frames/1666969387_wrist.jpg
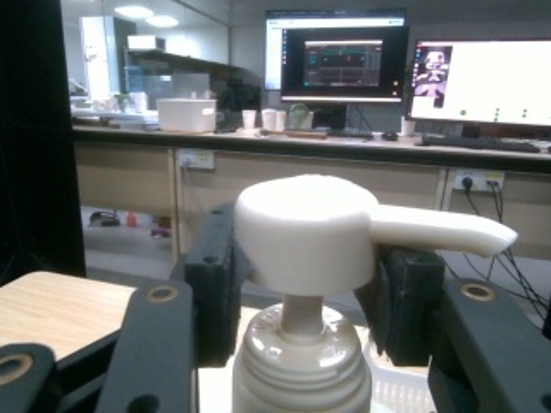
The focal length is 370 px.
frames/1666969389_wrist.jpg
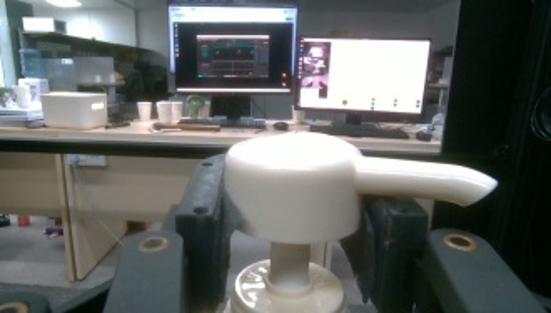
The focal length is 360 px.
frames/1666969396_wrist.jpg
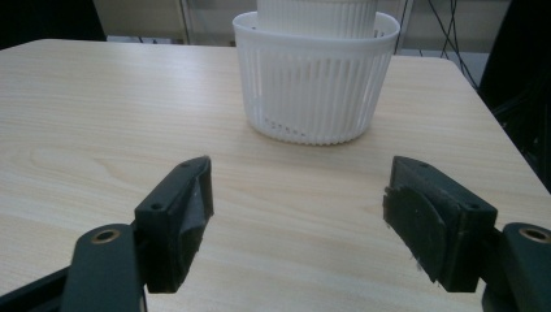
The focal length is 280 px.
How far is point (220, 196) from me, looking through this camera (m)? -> 0.21 m.
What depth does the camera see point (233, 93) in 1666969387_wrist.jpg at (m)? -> 4.88 m.
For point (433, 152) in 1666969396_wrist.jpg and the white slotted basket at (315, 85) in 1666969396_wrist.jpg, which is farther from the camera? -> Point (433, 152) in 1666969396_wrist.jpg.
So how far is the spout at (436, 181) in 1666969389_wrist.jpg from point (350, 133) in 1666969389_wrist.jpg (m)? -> 1.64 m.
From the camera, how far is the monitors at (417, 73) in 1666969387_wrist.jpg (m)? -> 1.73 m.
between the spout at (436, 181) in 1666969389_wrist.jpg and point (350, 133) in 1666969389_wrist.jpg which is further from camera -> Point (350, 133) in 1666969389_wrist.jpg.
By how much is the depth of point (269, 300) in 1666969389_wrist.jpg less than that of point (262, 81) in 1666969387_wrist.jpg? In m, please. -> 4.54 m.
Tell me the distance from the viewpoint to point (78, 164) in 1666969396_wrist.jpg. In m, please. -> 0.25 m.
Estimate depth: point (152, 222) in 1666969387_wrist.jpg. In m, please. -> 2.58 m.
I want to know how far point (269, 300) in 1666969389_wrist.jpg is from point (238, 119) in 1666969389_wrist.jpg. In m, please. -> 1.86 m.
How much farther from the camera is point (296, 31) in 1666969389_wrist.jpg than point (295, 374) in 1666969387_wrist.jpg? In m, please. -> 1.75 m.
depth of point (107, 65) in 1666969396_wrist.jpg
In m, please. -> 0.45 m.
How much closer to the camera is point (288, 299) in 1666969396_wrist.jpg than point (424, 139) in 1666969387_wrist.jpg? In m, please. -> 1.51 m.
